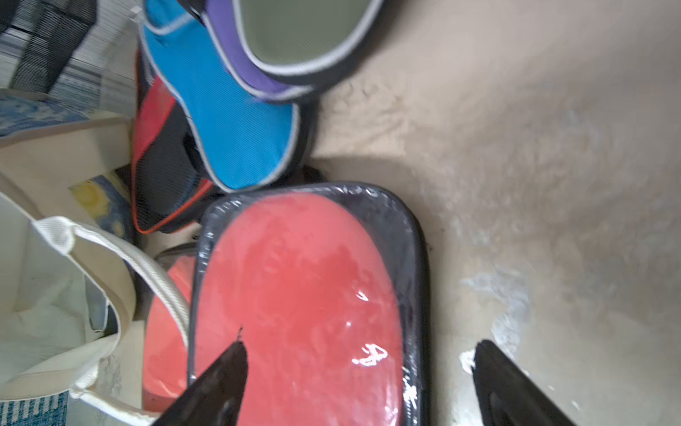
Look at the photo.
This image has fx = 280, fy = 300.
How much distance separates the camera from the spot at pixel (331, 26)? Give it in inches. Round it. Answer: 6in
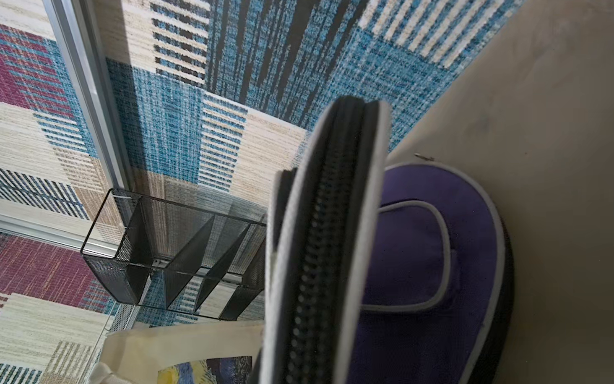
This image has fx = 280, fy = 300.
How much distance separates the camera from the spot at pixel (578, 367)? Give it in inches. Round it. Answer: 5in
